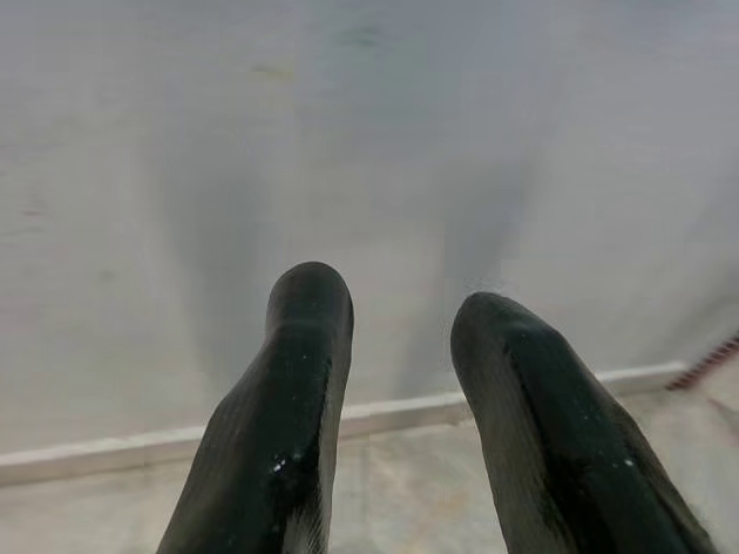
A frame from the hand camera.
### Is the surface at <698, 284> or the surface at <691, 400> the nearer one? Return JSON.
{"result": "surface at <698, 284>"}

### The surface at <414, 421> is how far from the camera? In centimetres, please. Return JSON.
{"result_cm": 85}

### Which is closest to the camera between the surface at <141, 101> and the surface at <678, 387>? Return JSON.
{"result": "surface at <141, 101>"}

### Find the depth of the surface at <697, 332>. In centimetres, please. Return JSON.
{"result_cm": 86}

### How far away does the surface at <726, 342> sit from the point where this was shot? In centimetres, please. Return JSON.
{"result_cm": 89}

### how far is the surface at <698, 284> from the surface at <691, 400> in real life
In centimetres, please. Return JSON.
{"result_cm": 39}

